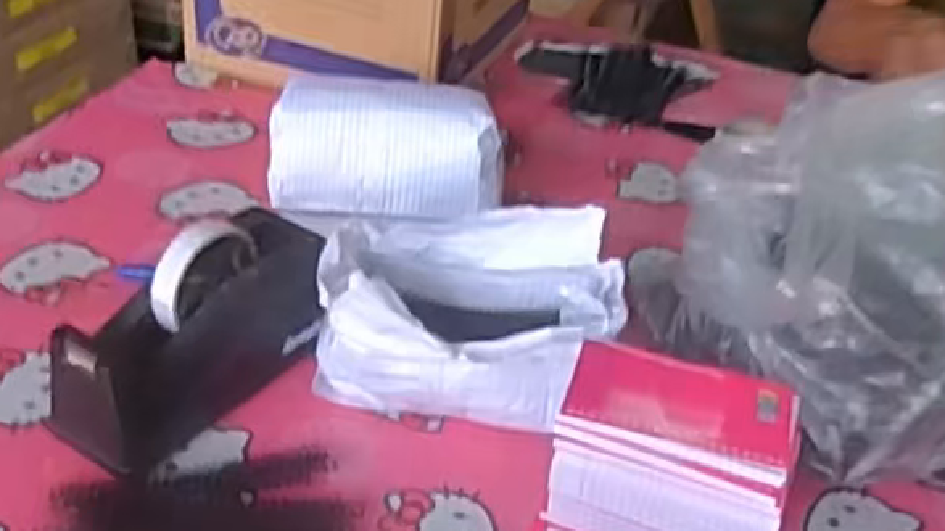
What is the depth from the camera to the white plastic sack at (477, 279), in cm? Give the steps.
Edges: (321, 320), (626, 320)
Physical span parallel to the image plane ≈ 21.0 cm
Apparent span = 626 − 321 = 305 px
Focal length ≈ 1090 px
Depth = focal length × physical span ÷ apparent span = 1090 × 21.0 ÷ 305 = 75.0 cm
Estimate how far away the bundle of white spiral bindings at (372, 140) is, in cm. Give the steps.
Edges: (268, 144), (503, 152)
Physical span parallel to the image plane ≈ 20.3 cm
Apparent span = √((503 − 268)² + (152 − 144)²) = 235 px
Depth = focal length × physical span ÷ apparent span = 1090 × 20.3 ÷ 235 = 94.2 cm
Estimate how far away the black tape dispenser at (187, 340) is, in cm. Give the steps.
Edges: (60, 438), (320, 235)
Physical span parallel to the image plane ≈ 22.1 cm
Apparent span = √((320 − 60)² + (438 − 235)²) = 330 px
Depth = focal length × physical span ÷ apparent span = 1090 × 22.1 ÷ 330 = 73.0 cm
